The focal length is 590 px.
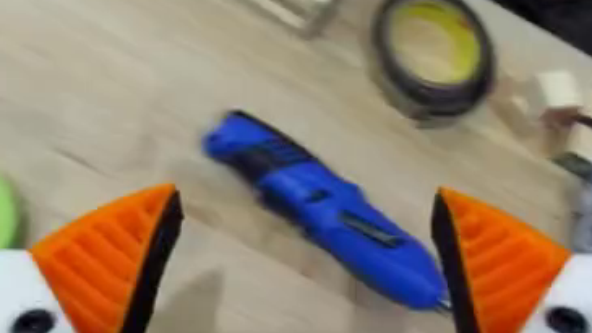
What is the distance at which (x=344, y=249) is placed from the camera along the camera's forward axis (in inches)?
16.47

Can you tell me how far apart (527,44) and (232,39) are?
0.896 feet

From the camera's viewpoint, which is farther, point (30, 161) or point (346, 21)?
point (346, 21)

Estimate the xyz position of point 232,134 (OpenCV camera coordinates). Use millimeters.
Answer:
(-45, -23, 425)

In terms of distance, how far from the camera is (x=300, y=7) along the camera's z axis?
0.488m

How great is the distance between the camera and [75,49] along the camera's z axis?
45.3 cm

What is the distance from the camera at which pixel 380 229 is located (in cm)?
41.9

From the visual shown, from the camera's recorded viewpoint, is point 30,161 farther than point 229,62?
No

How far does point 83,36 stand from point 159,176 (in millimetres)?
127

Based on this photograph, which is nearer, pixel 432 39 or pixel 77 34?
pixel 77 34

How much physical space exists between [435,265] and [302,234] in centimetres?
9.9

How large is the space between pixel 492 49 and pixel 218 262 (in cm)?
29.1

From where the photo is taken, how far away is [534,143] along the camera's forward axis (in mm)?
521

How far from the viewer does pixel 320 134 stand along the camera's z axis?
479 mm

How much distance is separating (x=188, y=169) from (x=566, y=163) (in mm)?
319

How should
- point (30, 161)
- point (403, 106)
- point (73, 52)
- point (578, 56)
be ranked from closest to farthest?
point (30, 161) < point (73, 52) < point (403, 106) < point (578, 56)

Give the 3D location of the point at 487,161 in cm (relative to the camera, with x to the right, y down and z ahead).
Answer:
(16.2, -0.4, 50.5)

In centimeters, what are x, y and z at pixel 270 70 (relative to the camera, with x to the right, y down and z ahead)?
(-2.1, -7.8, 48.5)

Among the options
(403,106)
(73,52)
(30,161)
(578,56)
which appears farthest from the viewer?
(578,56)

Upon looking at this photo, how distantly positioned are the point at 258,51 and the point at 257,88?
1.33 inches

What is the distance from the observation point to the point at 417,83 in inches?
18.94

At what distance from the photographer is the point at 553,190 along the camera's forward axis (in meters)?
0.511

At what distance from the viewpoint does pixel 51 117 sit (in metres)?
0.433
